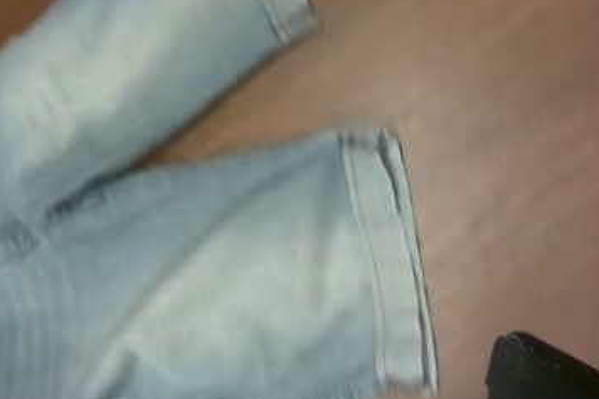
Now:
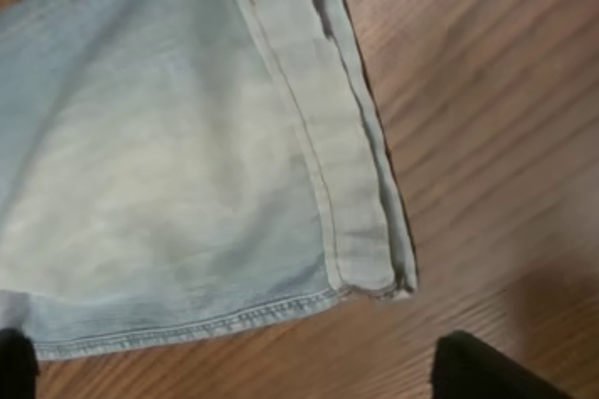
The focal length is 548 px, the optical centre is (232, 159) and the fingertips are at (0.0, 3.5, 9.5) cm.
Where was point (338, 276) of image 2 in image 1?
[384, 370]
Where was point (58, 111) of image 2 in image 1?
[211, 231]
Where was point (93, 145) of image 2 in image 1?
[233, 255]
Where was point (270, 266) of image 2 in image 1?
[334, 361]
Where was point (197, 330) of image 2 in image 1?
out of view
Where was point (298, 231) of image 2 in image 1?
[359, 336]
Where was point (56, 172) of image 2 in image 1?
[202, 268]
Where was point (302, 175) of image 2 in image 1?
[368, 297]
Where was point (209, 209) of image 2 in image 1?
[299, 313]
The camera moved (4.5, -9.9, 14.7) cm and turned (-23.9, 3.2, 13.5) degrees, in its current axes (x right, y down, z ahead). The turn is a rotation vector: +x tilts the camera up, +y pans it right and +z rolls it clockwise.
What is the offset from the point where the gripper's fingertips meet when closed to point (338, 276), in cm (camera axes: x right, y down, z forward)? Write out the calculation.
Match in image 1: (384, 370)
Lens distortion: small
With the camera's turn undone = (384, 370) rotated by (23.9, -3.2, -13.5) degrees = (360, 98)
Parallax in y = 98 - 276 = -178 px
Pixels from centre = 98 - 159 = -61 px
Depth = (focal length * move down - pixels from centre * move ahead) / parallax = (548 * (-9.9) - (-61) * 14.7) / (-178) = (-5425.2 - (-896.7)) / (-178) = -4528.5 / (-178) = 25.4 cm
Right of the camera = (x - centre x) * depth / focal length = (338 - 232) * 25.4 / 548 = 4.9 cm
Down from the camera = (y - centre y) * depth / focal length = (276 - 159) * 25.4 / 548 = 5.4 cm
From the fingertips = (right, down, depth) - fingertips = (4.9, 5.4, 25.4) - (0.0, 3.5, 9.5) = (4.9, 1.9, 15.9) cm
If I closed now, would that point be between the fingertips? no
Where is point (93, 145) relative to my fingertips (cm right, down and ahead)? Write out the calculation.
Match in image 1: (233, 255)
Lens distortion: small
With the camera's turn undone = (233, 255) rotated by (23.9, -3.2, -13.5) degrees = (197, 26)
Parallax in y = 26 - 145 = -119 px
Pixels from centre = 26 - 159 = -133 px
Depth = (focal length * move down - pixels from centre * move ahead) / parallax = (548 * (-9.9) - (-133) * 14.7) / (-119) = (-5425.2 - (-1955.1)) / (-119) = -3470.1 / (-119) = 29.2 cm
Right of the camera = (x - centre x) * depth / focal length = (93 - 232) * 29.2 / 548 = -7.4 cm
Down from the camera = (y - centre y) * depth / focal length = (145 - 159) * 29.2 / 548 = -0.7 cm
From the fingertips = (right, down, depth) - fingertips = (-7.4, -0.7, 29.2) - (0.0, 3.5, 9.5) = (-7.4, -4.2, 19.7) cm
If I closed now, would that point be between the fingertips? no
